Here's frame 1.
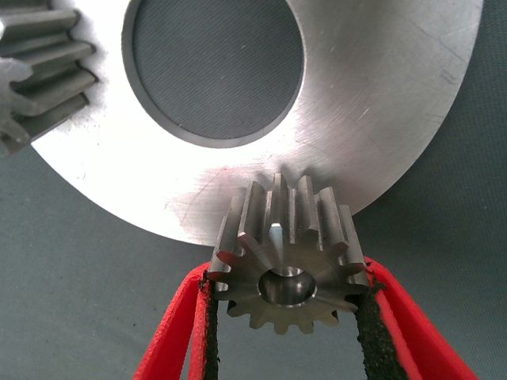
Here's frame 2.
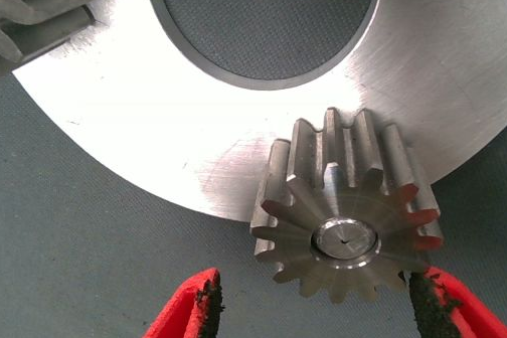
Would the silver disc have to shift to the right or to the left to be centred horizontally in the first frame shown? left
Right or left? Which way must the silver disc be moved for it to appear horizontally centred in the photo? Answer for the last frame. left
